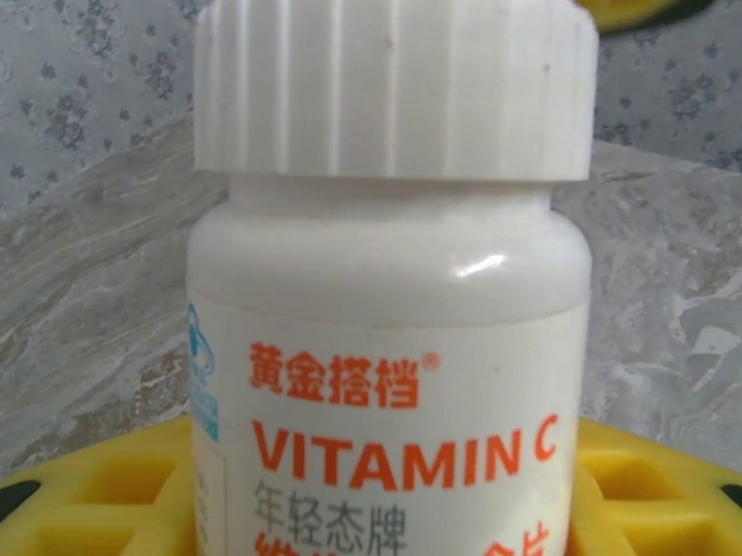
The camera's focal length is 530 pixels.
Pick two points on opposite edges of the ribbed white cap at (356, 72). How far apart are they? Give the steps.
True span ≈ 3.6 cm
Edges: (197, 68), (595, 78)
Apparent span = sqrt((595 - 197)^2 + (78 - 68)^2) = 398 px
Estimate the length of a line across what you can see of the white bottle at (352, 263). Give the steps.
True span ≈ 3.8 cm
Edges: (188, 259), (591, 271)
Apparent span = sqrt((591 - 188)^2 + (271 - 259)^2) = 403 px
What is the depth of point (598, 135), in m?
0.578
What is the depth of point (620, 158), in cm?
49.3
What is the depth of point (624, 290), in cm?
35.9
